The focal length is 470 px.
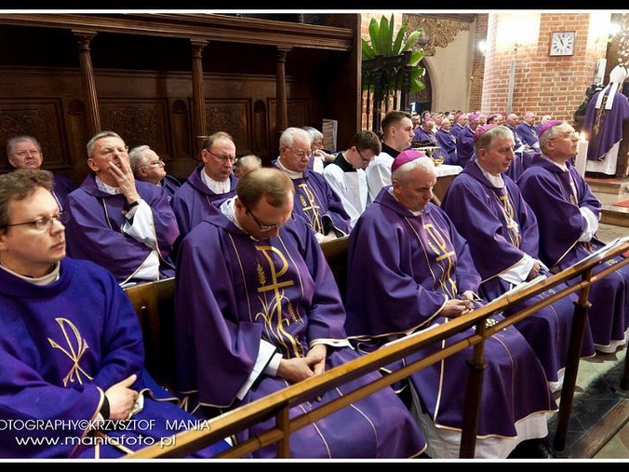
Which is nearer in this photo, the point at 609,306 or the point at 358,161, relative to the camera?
the point at 609,306

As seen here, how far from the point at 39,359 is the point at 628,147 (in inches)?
494

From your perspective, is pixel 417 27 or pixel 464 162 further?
pixel 417 27

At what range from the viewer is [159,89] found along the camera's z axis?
521cm

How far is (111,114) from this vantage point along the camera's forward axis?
16.3 feet

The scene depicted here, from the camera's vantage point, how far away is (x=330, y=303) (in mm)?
2513

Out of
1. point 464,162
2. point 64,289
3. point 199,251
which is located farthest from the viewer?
point 464,162

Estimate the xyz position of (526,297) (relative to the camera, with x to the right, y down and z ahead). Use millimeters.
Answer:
(959, 279, 2141)

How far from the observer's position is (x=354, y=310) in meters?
2.83

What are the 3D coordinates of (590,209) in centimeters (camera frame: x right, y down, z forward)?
(244, -23, 420)

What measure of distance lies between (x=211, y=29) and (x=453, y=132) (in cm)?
869

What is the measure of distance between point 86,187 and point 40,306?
1.63 meters

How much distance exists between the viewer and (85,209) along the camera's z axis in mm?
3064

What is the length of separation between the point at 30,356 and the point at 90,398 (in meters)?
0.28

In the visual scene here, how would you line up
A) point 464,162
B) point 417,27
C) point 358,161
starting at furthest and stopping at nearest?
point 417,27 → point 464,162 → point 358,161

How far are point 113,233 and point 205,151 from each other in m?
1.09

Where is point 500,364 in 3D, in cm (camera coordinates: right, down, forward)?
(99, 68, 251)

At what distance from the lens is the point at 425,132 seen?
11.1 metres

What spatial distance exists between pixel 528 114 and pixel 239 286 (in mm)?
11055

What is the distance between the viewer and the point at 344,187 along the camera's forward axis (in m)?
5.01

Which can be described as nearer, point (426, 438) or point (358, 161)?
point (426, 438)

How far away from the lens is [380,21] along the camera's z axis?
718cm

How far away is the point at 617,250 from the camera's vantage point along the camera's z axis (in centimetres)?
271
